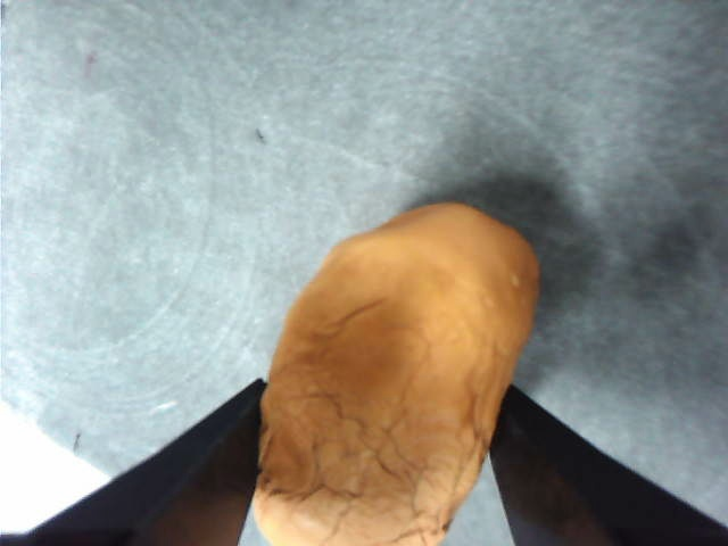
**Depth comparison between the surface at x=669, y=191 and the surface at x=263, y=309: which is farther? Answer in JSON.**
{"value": "surface at x=263, y=309"}

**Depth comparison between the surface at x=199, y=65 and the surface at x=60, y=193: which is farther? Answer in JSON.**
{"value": "surface at x=60, y=193"}

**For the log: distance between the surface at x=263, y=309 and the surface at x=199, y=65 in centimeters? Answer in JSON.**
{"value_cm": 7.6}

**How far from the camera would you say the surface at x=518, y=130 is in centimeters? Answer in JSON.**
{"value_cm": 12.5}

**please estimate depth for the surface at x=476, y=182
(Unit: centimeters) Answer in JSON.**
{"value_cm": 13.1}

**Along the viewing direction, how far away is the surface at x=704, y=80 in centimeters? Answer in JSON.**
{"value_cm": 11.0}

